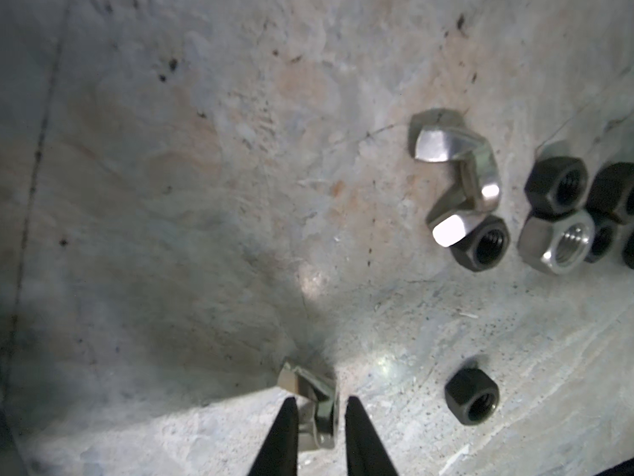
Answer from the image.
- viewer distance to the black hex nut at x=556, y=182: 0.102 m
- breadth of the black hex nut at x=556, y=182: 0.021 m
